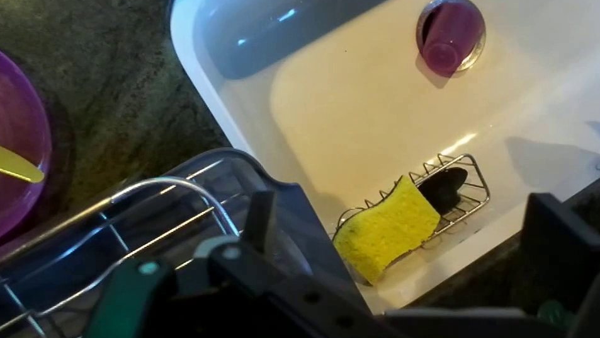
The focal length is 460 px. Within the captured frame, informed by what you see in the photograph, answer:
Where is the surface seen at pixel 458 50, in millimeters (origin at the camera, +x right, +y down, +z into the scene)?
(222, -165, 638)

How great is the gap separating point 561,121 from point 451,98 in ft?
0.53

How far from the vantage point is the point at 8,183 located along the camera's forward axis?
15.48 inches

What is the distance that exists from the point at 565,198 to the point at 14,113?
56.4 cm

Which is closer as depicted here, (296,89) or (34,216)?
(34,216)

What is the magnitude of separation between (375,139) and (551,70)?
306 millimetres

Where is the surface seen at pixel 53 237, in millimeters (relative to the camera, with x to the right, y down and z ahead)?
(-190, 53, 363)

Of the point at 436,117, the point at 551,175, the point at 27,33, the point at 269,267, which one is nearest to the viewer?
the point at 269,267

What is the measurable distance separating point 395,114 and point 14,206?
49.5 cm

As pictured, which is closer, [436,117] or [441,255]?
[441,255]

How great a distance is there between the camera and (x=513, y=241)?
517 millimetres

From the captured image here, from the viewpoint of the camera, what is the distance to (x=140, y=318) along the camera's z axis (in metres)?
0.09

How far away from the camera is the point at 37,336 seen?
38.7 cm

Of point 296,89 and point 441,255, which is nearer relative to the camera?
point 441,255

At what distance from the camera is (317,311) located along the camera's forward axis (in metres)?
0.09

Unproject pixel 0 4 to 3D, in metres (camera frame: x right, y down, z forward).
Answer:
(-0.244, -0.135, 0.380)

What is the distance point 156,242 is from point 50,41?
190mm

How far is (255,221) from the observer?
135 mm

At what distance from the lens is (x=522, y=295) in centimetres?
50.9

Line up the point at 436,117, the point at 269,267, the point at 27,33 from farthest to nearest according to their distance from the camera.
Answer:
1. the point at 436,117
2. the point at 27,33
3. the point at 269,267

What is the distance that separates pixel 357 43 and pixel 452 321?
606 mm

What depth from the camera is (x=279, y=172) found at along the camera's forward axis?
2.126 ft

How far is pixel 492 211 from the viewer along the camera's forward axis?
610mm
